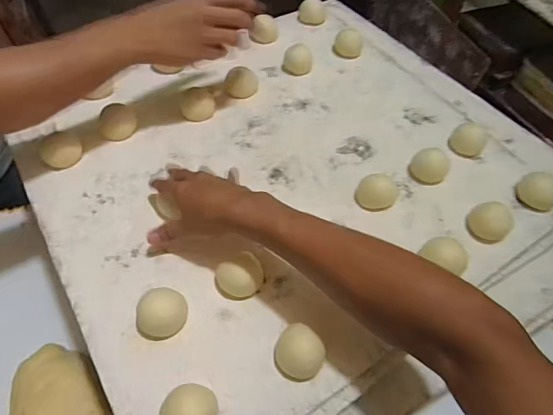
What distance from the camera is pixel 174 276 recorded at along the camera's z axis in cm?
44.7

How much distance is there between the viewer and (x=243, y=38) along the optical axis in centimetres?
70.2

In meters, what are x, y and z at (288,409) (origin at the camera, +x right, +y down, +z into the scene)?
(0.012, 0.185, 0.365)

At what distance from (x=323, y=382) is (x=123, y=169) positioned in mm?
363

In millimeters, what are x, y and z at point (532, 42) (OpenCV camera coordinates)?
(857, -552, 1304)

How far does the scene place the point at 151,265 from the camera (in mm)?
457

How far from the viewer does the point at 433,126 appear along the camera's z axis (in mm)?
577

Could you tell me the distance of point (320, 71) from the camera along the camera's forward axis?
648 millimetres

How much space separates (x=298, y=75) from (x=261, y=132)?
138 mm

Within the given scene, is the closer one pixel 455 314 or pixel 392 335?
pixel 455 314

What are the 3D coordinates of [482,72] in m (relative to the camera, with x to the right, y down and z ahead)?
(0.701, -0.457, 1.331)

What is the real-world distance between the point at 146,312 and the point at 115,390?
74 mm

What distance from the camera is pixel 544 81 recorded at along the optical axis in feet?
3.952

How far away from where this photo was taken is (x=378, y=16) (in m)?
1.710

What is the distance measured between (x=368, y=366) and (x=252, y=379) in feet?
0.368

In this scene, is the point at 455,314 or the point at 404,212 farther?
the point at 404,212

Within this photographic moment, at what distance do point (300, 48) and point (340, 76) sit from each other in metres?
0.076

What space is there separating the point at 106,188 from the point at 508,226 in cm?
49.1

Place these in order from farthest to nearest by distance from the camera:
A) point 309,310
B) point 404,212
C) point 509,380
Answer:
point 404,212
point 309,310
point 509,380

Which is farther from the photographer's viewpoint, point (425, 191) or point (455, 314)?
point (425, 191)

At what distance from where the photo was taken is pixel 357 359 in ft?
1.266

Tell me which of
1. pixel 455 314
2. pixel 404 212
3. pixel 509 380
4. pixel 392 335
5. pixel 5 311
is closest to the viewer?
pixel 509 380

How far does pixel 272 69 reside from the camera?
661mm
